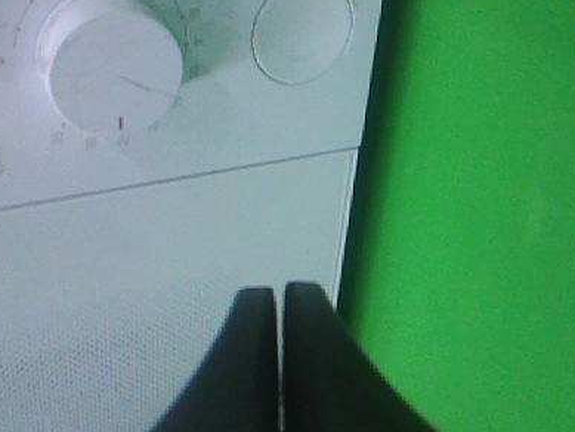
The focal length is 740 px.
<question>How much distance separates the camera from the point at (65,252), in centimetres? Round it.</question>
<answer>24 cm</answer>
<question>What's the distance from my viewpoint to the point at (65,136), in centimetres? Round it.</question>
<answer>21 cm</answer>
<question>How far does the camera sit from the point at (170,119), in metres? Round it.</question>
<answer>0.23 m</answer>
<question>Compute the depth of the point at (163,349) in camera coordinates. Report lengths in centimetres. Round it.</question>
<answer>28 cm</answer>
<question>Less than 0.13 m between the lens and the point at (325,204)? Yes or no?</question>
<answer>no</answer>
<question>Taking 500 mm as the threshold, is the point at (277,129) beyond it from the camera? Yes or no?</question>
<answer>no</answer>
